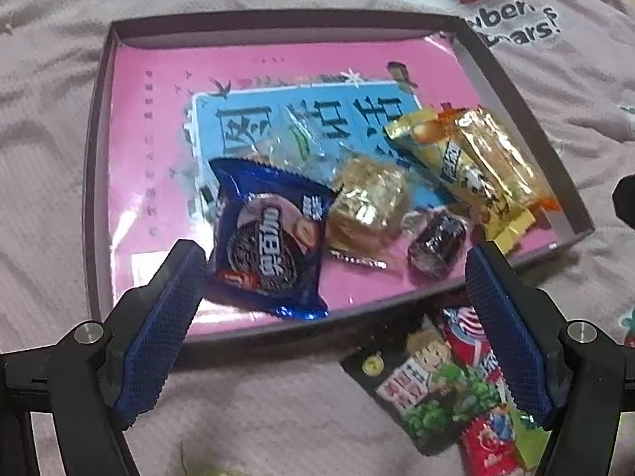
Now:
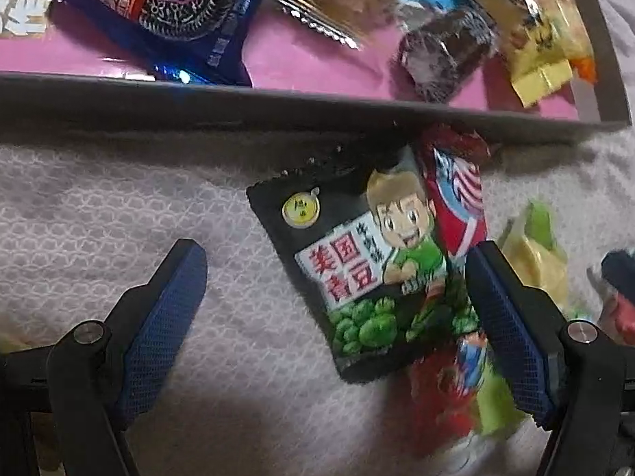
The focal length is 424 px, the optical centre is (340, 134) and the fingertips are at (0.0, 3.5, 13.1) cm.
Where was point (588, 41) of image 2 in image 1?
[545, 184]
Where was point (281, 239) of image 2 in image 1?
[366, 383]
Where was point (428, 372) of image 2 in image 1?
[473, 436]
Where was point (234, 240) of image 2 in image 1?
[339, 390]
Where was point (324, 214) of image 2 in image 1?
[386, 364]
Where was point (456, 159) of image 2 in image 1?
[459, 309]
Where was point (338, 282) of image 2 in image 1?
[403, 398]
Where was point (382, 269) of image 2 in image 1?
[426, 385]
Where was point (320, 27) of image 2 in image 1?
[357, 260]
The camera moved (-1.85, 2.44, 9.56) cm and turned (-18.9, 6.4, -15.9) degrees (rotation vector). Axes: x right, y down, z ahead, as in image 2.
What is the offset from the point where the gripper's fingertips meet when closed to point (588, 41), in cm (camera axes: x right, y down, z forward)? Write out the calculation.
In image 1: (545, 184)
Lens distortion: too large to triangulate
Depth: about 18.1 cm
Right of the camera: about 12.3 cm
Down from the camera: about -4.6 cm
Offset = (right, down, depth) - fingertips = (12.3, -4.6, 18.1) - (0.0, 3.5, 13.1) = (12.3, -8.1, 5.0) cm
Between the fingers? no
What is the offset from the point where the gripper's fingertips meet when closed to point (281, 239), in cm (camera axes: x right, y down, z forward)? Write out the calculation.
In image 1: (366, 383)
Lens distortion: too large to triangulate
Depth: about 12.1 cm
Right of the camera = (x - centre x) * depth / focal length = (281 - 340) * 12.1 / 424 = -1.7 cm
Down from the camera = (y - centre y) * depth / focal length = (239 - 134) * 12.1 / 424 = 3.0 cm
Offset = (right, down, depth) - fingertips = (-1.7, 3.0, 12.1) - (0.0, 3.5, 13.1) = (-1.7, -0.5, -1.0) cm
Between the fingers? yes
